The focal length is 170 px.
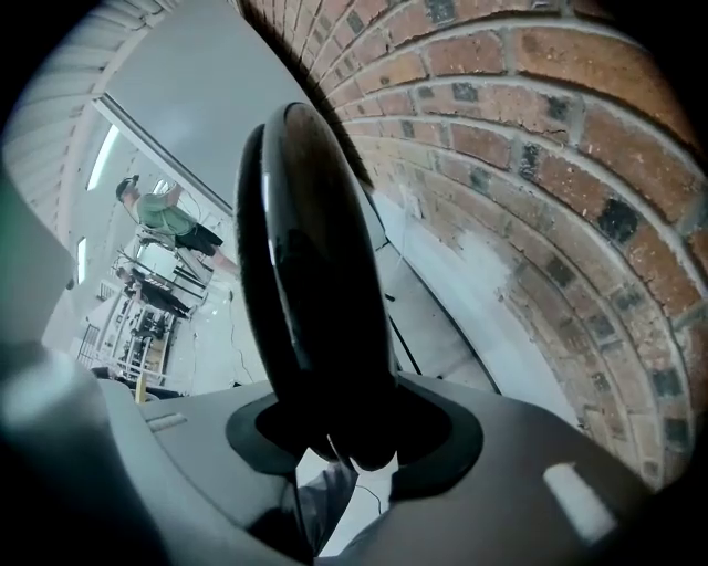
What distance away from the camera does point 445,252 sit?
46.5cm

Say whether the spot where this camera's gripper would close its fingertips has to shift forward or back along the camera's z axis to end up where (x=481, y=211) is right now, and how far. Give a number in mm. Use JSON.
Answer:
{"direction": "forward", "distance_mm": 128}

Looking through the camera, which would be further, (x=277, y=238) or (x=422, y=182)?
(x=422, y=182)

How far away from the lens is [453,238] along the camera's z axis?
387 millimetres

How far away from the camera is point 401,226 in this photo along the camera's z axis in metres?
0.673

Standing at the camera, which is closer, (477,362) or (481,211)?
(481,211)

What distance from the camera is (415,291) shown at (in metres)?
0.772

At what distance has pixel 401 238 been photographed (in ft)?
2.454

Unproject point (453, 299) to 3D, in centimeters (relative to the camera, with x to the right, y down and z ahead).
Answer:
(37.2, 4.2, 57.6)

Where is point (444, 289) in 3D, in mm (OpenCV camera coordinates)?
(350, 5, 604)

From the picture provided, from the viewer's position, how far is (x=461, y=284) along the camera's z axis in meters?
0.461

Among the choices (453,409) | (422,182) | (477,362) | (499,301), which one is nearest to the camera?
(453,409)

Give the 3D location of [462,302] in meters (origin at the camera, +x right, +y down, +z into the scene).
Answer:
(0.371, 0.049, 0.511)

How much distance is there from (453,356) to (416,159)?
0.694m

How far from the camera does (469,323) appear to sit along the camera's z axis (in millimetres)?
534

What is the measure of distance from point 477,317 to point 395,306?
381mm

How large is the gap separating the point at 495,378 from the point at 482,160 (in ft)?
2.299

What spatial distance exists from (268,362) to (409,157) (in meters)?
0.467

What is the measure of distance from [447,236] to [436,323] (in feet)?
1.359

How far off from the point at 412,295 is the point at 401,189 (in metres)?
0.472

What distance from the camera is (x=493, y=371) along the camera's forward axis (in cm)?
47.5

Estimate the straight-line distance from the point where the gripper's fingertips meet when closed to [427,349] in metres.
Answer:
0.669

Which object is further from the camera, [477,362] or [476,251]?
[477,362]

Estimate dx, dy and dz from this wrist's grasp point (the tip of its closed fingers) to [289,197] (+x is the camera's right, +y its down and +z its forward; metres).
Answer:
(-0.017, -0.087, -0.051)

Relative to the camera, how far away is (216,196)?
495 millimetres

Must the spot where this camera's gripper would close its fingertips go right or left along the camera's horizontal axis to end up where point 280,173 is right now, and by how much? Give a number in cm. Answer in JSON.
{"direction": "left", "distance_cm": 2.1}

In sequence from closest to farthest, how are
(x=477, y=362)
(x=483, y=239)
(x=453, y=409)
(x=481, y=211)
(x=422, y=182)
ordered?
(x=453, y=409) → (x=481, y=211) → (x=483, y=239) → (x=422, y=182) → (x=477, y=362)
